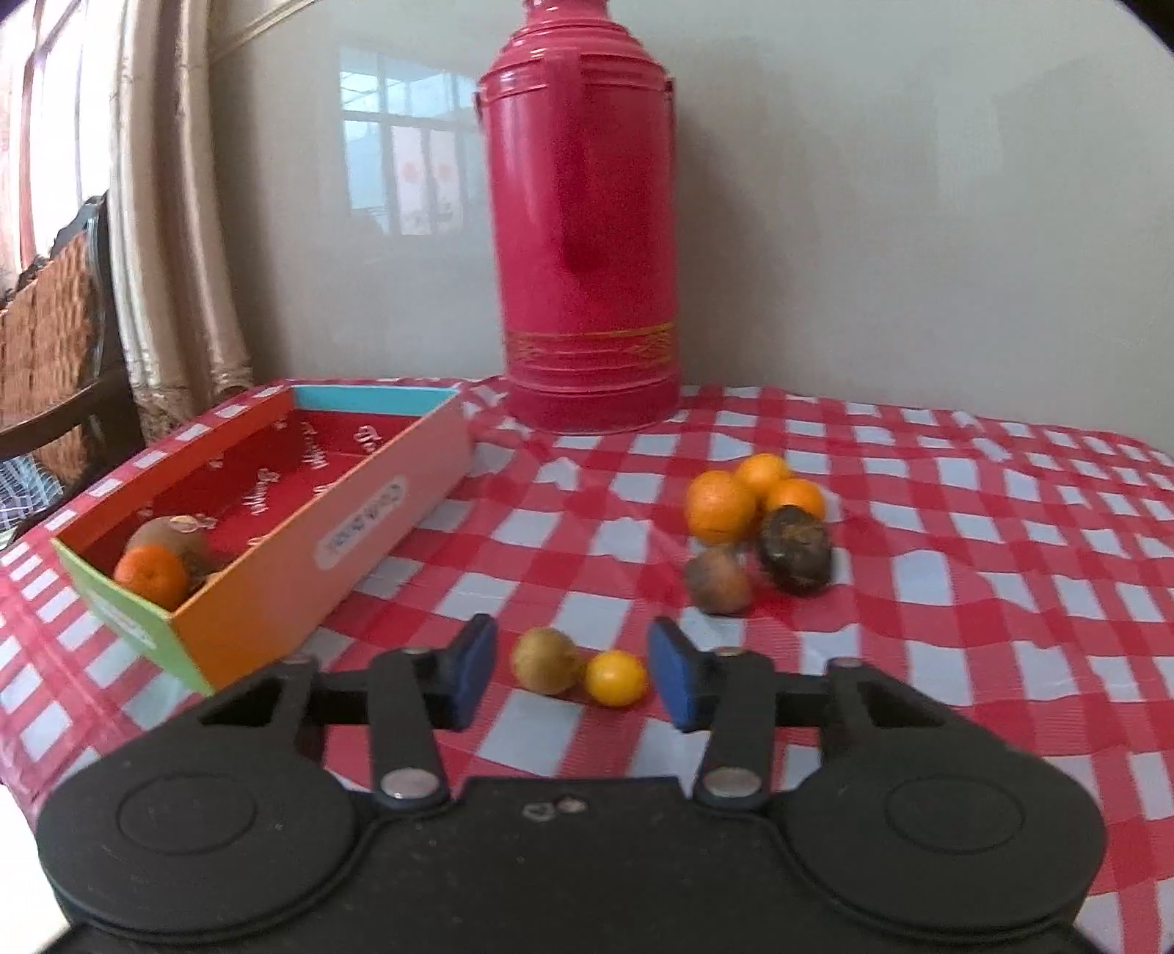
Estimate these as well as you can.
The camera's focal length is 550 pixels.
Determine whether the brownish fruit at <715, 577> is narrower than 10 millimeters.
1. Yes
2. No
2

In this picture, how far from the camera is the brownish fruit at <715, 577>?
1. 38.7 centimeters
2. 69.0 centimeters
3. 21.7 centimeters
3

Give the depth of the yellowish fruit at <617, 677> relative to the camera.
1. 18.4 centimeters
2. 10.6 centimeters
1

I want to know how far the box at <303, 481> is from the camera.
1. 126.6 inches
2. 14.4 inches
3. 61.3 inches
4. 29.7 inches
2

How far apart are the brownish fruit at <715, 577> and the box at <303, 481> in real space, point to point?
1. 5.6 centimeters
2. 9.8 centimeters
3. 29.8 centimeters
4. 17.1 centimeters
3

